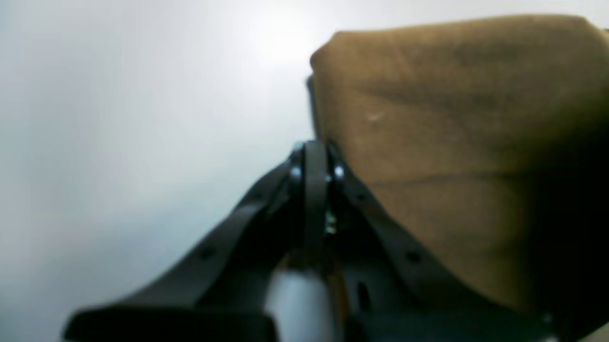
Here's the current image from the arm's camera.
[request] What's the spatial distance between point (138, 224) and point (348, 117)?
A) 55 mm
B) 101 mm
[reply] B) 101 mm
[request] Depth to point (554, 105), please.
A) 129 mm
B) 60 mm
[reply] A) 129 mm
[request] What's the depth to point (199, 31)?
A) 113 mm
B) 43 mm
C) 69 mm
[reply] A) 113 mm
[request] Is point (139, 242) less than 200 mm out from the lens?
A) No
B) Yes
[reply] B) Yes
[request] Give me the depth of point (462, 216).
A) 273 mm
B) 59 mm
C) 127 mm
[reply] C) 127 mm
[request] How far away from the viewer does point (348, 117) sit?
A) 221 mm
B) 121 mm
[reply] B) 121 mm
[request] Distance from point (199, 31) to point (48, 289)?
A) 123 mm
B) 86 mm
[reply] A) 123 mm
[request] How far back from the lens is point (138, 224)?
A) 47 mm
B) 70 mm
C) 158 mm
D) 105 mm
[reply] D) 105 mm
